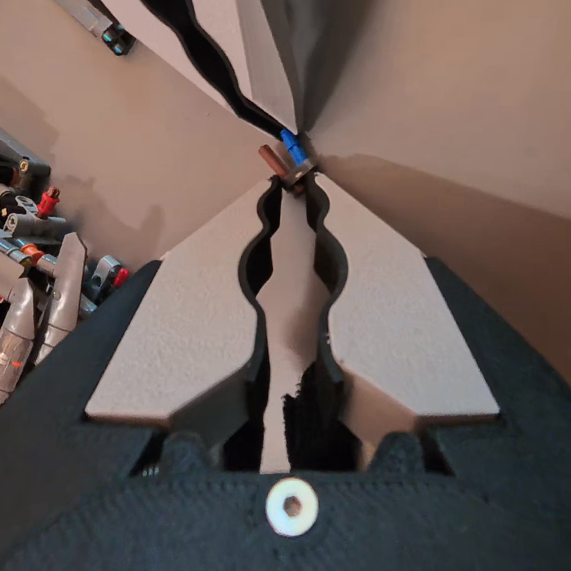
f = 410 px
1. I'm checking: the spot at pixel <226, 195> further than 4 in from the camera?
Yep
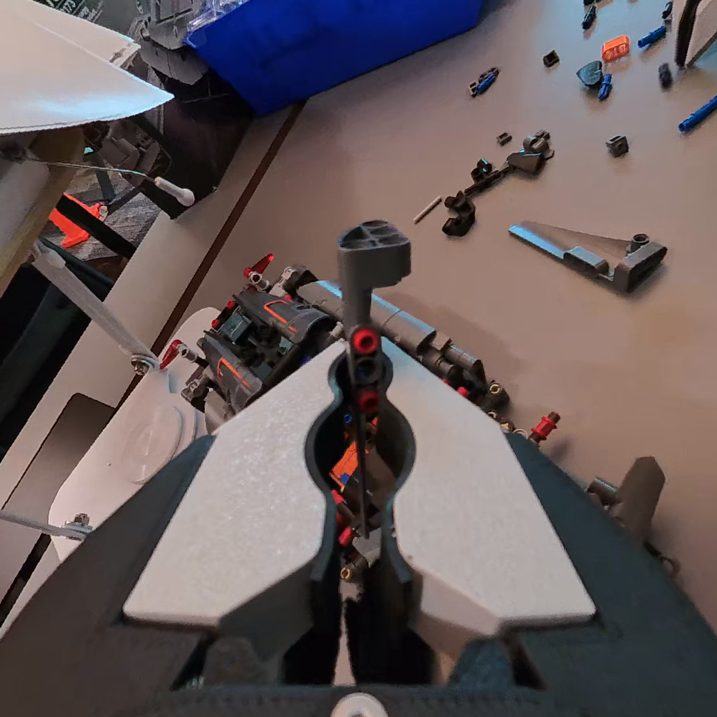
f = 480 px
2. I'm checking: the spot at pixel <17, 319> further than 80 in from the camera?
Nope
